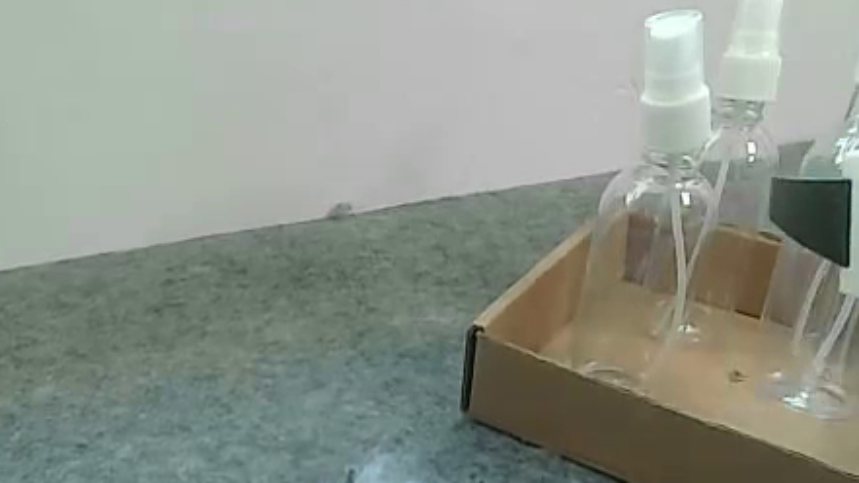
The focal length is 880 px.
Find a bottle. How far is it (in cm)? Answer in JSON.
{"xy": [637, 312], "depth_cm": 34.5}
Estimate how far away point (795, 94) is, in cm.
59.5
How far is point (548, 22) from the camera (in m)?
0.490
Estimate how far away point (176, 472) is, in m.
0.314
